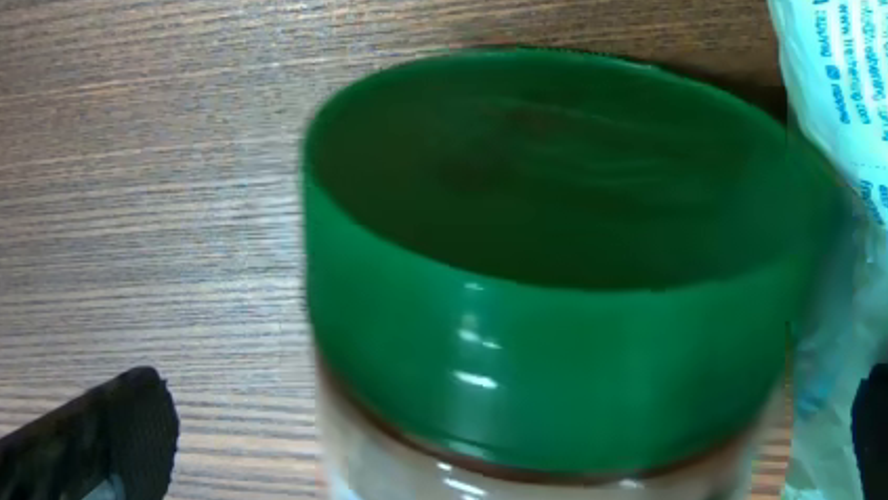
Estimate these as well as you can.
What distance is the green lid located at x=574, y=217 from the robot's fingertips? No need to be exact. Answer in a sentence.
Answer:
Measured at the fingertips, my distance to the green lid located at x=574, y=217 is 3 centimeters.
